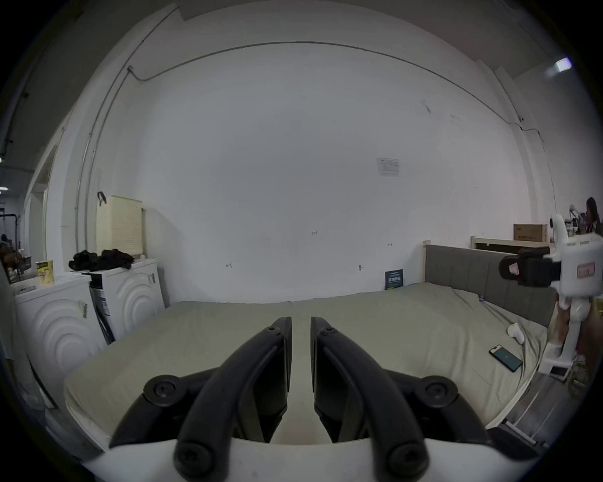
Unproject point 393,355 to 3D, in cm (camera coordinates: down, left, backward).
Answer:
(42.2, -34.1, -51.5)

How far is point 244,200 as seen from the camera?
4.028ft

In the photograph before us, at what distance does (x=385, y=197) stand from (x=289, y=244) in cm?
84.2

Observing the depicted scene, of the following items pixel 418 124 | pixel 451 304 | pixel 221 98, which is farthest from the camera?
pixel 418 124

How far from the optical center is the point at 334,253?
1287 mm

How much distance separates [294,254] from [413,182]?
119.5cm

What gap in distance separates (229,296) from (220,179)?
0.887 m

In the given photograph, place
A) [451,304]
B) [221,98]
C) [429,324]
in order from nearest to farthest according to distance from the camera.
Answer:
[429,324]
[451,304]
[221,98]

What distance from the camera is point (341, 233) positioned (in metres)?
1.285

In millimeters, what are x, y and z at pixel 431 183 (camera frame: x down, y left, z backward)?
(-546, -1203, -1321)

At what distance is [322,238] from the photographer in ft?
4.186

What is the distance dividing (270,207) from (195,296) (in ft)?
3.037

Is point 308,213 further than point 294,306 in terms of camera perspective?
Yes

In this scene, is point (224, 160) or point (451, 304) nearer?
point (451, 304)

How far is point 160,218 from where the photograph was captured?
1183 millimetres

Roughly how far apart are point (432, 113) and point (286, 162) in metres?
1.788

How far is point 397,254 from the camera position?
52.14 inches

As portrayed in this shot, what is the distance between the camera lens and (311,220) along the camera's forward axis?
4.151 ft

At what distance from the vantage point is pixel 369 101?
1249mm

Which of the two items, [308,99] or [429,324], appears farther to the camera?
[308,99]

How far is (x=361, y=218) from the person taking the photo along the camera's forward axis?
1290 mm

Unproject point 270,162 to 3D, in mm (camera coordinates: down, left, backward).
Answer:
(-590, 230, -1226)

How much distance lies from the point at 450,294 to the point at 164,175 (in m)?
2.333
